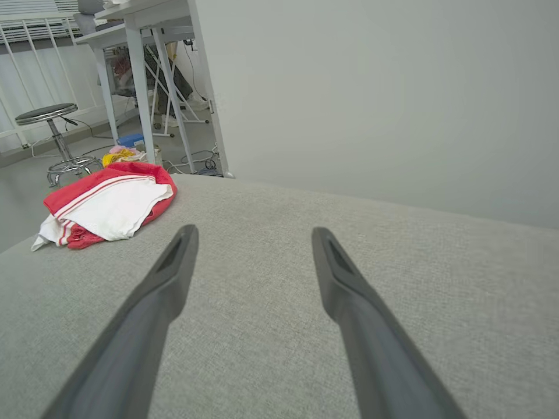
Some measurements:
* **the spot at pixel column 7, row 343 distance to camera:** 24.7 cm
* **the spot at pixel column 53, row 274 camera range:** 32.6 cm
* **depth reading for the spot at pixel column 2, row 33:** 201.6 cm
* **depth order the spot at pixel column 59, row 295 vs the spot at pixel column 510, row 345 - farther:** the spot at pixel column 59, row 295
* **the spot at pixel column 473, row 355 distance from viewpoint:** 20.7 cm
* **the spot at pixel column 198, row 334 depth estimate:** 23.6 cm
